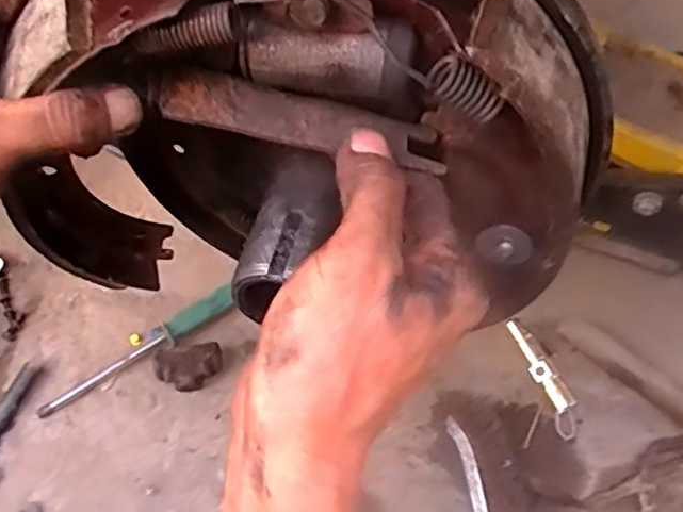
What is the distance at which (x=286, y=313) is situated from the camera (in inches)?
8.55

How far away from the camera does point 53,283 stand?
741mm

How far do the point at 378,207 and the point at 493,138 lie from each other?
0.226ft

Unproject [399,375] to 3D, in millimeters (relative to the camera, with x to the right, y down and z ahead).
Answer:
(19, 40, 225)

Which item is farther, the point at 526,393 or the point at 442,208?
the point at 526,393

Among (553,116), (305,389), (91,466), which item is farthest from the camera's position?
(91,466)

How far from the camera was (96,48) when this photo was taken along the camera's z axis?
0.712ft

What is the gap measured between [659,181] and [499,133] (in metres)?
0.469

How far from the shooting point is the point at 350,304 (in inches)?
8.42

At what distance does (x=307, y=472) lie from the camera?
211mm

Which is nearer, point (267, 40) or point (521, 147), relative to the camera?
point (267, 40)

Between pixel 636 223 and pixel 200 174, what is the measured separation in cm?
51.5

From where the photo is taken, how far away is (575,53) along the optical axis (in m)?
0.255

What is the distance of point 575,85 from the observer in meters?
0.259

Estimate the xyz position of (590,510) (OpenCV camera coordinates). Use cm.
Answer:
(23.1, 24.0, 64.4)

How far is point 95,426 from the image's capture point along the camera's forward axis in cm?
65.4

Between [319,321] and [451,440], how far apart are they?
0.491 metres

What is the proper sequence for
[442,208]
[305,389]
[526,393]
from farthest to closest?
[526,393]
[442,208]
[305,389]

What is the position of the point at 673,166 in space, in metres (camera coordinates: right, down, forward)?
(0.313, -0.085, 0.669)

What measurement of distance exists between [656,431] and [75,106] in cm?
65.1

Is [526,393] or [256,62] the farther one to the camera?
[526,393]

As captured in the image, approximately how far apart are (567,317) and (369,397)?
55.0 cm

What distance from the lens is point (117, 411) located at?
66.3 centimetres
